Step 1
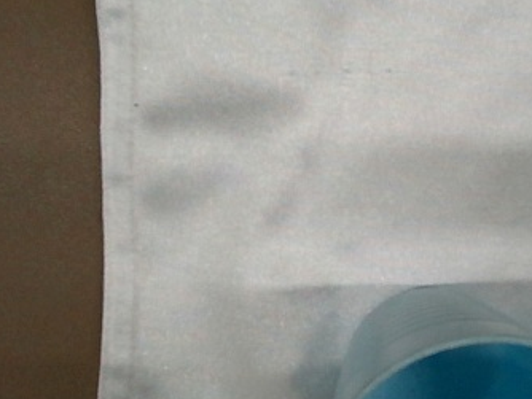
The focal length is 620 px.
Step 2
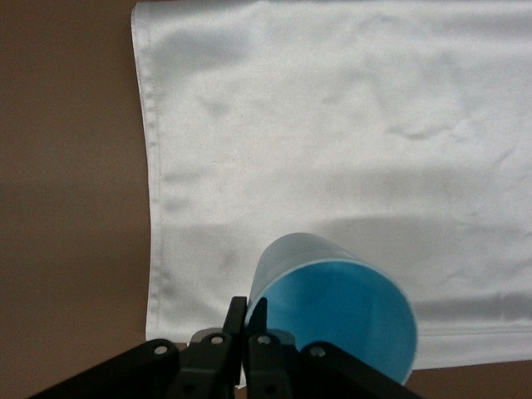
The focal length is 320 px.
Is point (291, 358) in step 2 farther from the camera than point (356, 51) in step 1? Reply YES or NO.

NO

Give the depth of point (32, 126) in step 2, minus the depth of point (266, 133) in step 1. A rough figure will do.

87 millimeters

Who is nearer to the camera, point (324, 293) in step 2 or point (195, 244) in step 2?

point (324, 293) in step 2

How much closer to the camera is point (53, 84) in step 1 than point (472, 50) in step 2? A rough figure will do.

86 millimeters

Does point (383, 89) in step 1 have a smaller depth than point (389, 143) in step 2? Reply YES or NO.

YES

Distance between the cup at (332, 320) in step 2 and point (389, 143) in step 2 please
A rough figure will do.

185 millimeters

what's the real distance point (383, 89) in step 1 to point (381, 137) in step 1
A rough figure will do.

16 millimeters

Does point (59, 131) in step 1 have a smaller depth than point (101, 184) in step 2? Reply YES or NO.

YES

